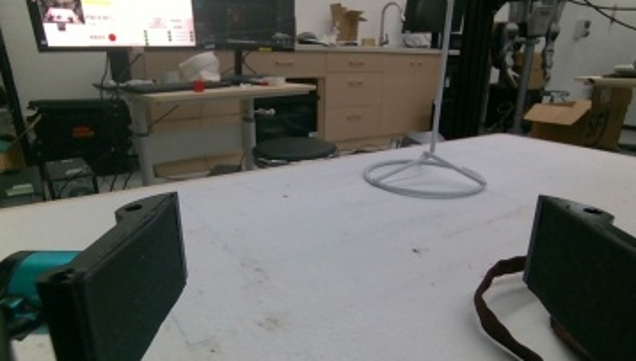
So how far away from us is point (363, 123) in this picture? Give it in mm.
3220
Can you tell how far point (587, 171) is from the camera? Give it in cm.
49.5
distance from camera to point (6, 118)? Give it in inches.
92.9
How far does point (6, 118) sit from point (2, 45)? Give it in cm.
48.3
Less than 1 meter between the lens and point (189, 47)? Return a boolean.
false
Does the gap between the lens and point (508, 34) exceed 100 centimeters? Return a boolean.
true
